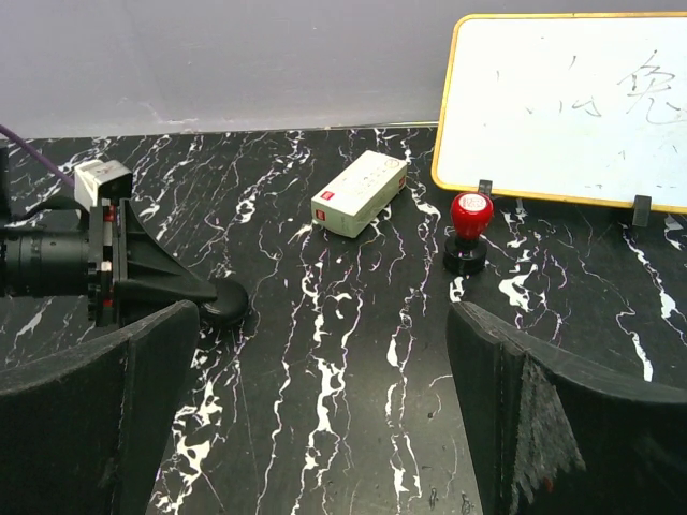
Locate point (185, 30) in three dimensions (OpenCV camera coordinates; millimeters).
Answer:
(-221, -321, 581)

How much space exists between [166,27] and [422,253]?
0.48m

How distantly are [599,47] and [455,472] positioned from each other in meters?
0.45

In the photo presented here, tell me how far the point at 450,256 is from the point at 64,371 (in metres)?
0.36

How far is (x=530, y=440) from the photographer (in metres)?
0.09

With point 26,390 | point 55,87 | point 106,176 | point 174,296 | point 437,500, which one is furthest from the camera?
point 55,87

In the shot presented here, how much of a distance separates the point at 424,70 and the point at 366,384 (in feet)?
1.44

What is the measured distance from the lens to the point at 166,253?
0.38 meters

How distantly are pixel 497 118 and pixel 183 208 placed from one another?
0.39 m

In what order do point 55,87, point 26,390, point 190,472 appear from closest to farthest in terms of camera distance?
point 26,390 → point 190,472 → point 55,87

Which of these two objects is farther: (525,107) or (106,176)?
(525,107)

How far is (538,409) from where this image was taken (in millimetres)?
82

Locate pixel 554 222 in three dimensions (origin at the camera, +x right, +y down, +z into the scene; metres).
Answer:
(0.222, -0.041, 0.443)

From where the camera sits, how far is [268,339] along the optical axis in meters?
0.39

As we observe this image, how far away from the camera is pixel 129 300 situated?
0.35 meters

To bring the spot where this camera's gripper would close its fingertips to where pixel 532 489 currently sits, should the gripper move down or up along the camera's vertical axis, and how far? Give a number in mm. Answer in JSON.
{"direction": "down", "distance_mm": 30}

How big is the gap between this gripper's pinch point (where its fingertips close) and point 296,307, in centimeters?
26.2

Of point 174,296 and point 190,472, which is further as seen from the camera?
point 174,296

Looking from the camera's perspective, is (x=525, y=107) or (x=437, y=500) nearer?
(x=437, y=500)

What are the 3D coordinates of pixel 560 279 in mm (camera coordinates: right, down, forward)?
(203, 17, 394)

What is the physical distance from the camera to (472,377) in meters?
0.12

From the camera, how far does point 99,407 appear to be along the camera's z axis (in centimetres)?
8.5

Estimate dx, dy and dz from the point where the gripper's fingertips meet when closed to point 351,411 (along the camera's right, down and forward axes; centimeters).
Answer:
(1.4, 10.2, 18.3)

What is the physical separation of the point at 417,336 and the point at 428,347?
1.4 cm

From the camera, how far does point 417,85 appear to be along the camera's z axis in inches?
23.25

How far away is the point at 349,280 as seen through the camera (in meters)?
0.42

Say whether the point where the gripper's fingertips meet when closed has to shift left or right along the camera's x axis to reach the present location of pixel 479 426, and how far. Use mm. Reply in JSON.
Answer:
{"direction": "right", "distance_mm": 45}
